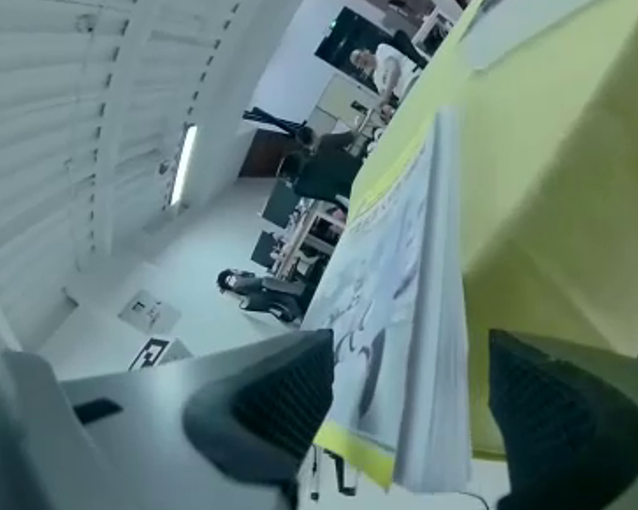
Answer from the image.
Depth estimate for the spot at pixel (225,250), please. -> about 4326 mm
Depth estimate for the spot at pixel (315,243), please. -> about 4039 mm
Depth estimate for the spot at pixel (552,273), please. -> about 99 mm
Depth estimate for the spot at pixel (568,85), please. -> about 71 mm
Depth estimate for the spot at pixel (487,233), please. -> about 104 mm
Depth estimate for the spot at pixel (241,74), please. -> about 3723 mm
